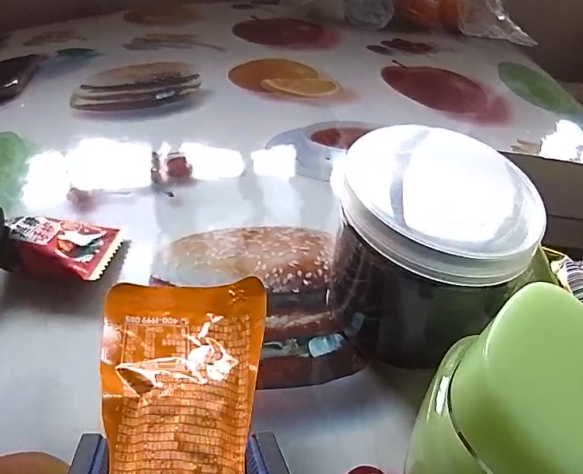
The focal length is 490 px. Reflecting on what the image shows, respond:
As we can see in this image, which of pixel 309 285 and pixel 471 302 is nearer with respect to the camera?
pixel 471 302

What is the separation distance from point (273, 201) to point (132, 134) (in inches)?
4.13

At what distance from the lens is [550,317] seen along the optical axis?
0.349ft

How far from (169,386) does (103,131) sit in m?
0.206

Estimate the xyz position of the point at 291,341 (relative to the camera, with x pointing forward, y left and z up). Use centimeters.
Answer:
(17.4, -0.1, -3.8)

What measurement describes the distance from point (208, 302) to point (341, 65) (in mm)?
273

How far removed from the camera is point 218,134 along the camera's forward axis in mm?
277

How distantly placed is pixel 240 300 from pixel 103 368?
0.047m

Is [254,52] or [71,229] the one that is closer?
[71,229]

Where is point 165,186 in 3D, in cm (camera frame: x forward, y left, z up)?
(23.8, 6.2, 2.6)

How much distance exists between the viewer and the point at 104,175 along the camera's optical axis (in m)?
0.246

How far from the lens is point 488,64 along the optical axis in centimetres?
40.0

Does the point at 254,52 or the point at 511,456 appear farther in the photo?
the point at 254,52

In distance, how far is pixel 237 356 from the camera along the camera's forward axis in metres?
0.135

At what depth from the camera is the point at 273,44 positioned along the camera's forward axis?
39.4cm

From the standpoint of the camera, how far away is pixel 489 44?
0.443 metres

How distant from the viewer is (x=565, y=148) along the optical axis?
0.995 ft
